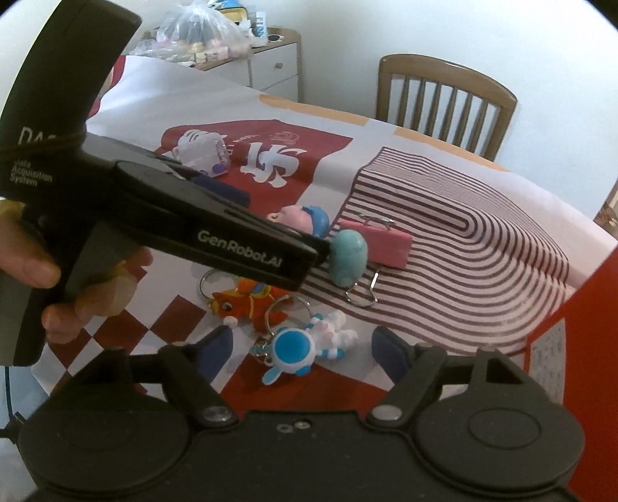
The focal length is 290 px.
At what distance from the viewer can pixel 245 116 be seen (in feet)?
1.172

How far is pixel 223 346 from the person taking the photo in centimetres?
11.5

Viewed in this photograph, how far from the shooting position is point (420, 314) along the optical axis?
0.168 metres

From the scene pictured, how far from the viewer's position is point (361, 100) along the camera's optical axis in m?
0.889

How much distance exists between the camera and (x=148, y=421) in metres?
0.048

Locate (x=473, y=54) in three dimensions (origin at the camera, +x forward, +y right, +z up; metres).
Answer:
(0.576, 0.511, 0.631)

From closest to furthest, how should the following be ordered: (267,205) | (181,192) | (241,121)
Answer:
(181,192)
(267,205)
(241,121)

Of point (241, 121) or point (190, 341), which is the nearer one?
point (190, 341)

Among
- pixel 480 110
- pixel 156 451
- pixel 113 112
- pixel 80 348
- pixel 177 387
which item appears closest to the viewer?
pixel 156 451

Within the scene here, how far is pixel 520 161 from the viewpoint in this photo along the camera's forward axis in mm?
735

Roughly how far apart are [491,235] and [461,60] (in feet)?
2.623

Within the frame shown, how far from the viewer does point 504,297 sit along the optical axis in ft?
0.565

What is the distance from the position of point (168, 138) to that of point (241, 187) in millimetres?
152

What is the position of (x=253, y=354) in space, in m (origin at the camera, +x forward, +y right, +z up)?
(0.149, -0.027, -0.049)

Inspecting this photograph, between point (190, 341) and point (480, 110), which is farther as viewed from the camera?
point (480, 110)

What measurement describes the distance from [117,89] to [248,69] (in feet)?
1.199

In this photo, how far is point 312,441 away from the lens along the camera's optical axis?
0.049 metres

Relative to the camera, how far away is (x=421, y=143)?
31.0 cm

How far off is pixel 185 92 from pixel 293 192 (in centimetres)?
40.0

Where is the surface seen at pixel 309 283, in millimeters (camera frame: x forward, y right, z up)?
(186, 3, -13)

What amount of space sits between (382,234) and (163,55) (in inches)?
26.15

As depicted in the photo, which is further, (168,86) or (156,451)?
(168,86)

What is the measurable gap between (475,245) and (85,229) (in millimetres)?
246
